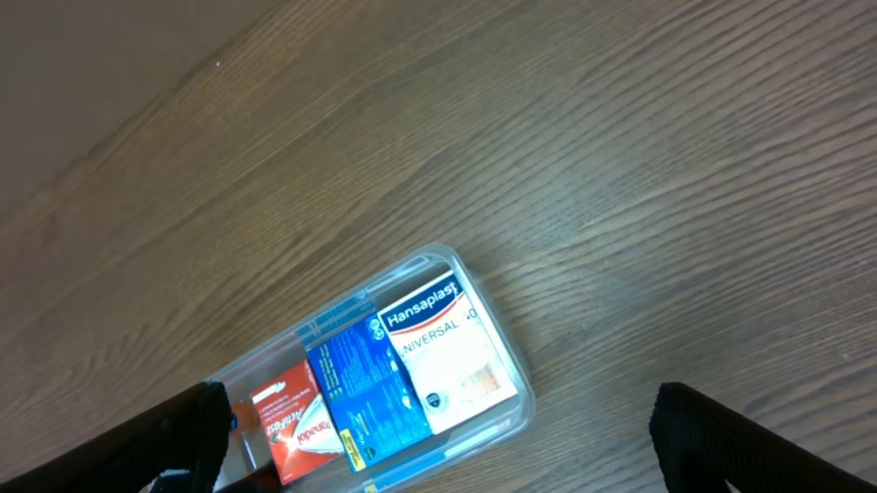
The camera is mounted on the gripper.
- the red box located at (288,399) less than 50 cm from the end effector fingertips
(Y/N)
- Y
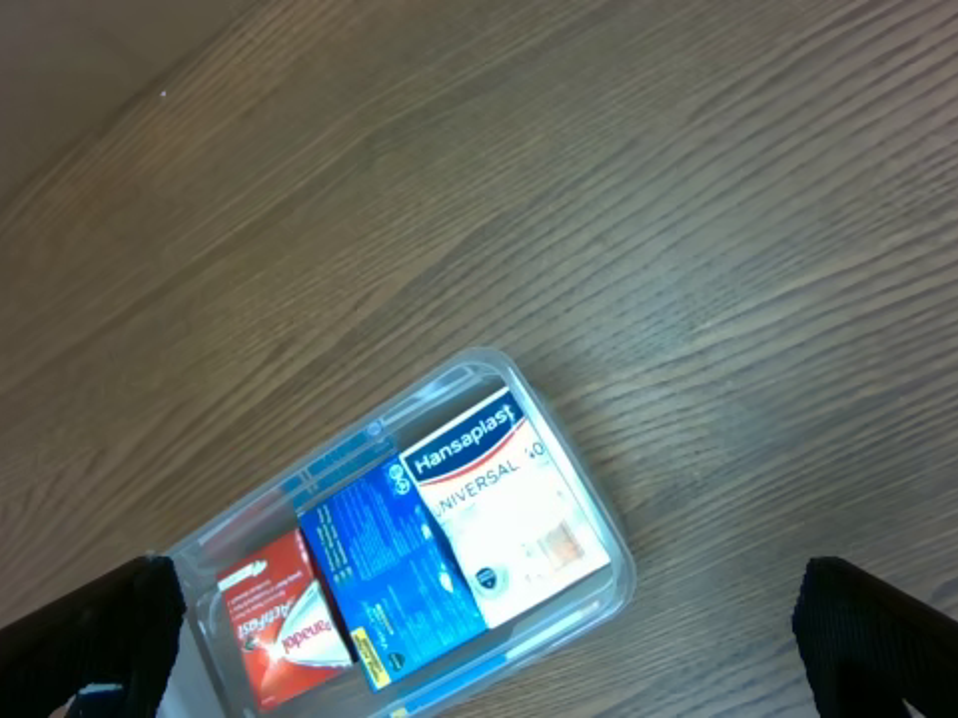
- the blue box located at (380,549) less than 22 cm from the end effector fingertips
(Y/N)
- N
